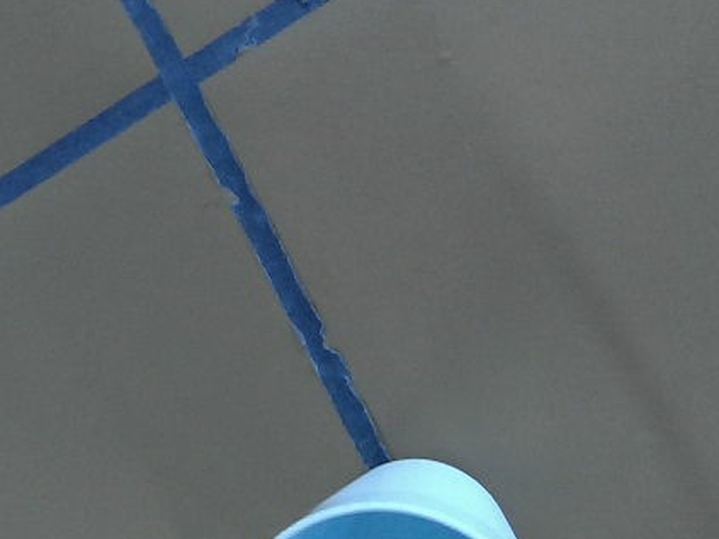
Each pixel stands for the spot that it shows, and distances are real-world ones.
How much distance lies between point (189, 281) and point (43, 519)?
0.10 meters

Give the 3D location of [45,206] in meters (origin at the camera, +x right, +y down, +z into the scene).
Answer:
(-0.110, -0.022, 0.272)

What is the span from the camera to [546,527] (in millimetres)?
246

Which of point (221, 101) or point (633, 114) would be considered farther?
point (221, 101)

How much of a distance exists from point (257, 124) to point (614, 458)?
0.15 meters

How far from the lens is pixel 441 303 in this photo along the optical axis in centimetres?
25.0

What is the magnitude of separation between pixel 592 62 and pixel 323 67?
8.3 cm

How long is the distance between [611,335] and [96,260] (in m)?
0.17

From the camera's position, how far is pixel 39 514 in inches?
10.80

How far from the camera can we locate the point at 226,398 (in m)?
0.26

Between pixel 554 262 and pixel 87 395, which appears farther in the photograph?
pixel 87 395

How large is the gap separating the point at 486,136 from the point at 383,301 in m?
0.06

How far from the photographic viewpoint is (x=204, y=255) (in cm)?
26.3

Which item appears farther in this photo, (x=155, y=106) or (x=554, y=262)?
(x=155, y=106)

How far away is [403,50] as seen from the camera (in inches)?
9.88

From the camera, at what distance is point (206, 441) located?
26.4cm

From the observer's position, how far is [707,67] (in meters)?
0.24

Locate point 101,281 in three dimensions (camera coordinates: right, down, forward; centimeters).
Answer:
(-8.9, 0.4, 26.9)

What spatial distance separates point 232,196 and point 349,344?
2.47 inches

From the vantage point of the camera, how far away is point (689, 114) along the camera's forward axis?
238 mm

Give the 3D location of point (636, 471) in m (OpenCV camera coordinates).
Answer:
(0.084, 0.061, 0.242)
